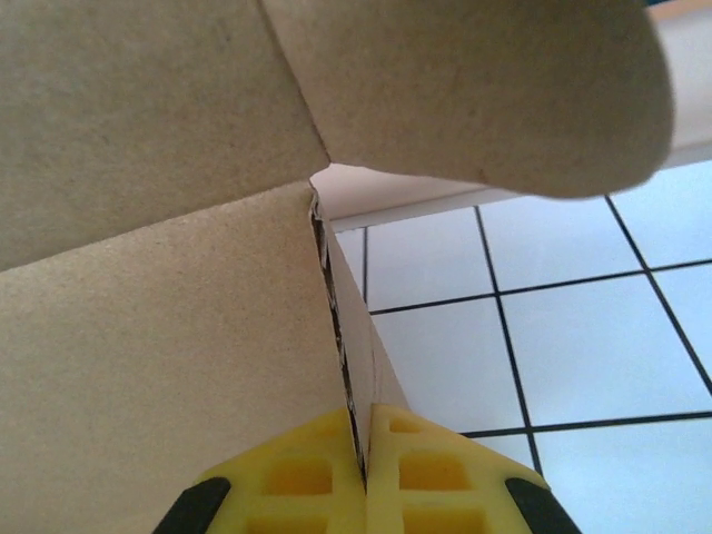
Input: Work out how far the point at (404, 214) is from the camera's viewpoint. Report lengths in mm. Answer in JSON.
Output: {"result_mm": 401}
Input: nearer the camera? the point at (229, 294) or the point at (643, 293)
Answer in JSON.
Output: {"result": "point at (229, 294)"}
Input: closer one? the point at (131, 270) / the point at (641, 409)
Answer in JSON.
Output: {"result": "point at (131, 270)"}
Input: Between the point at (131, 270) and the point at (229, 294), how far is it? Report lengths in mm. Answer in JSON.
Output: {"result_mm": 24}
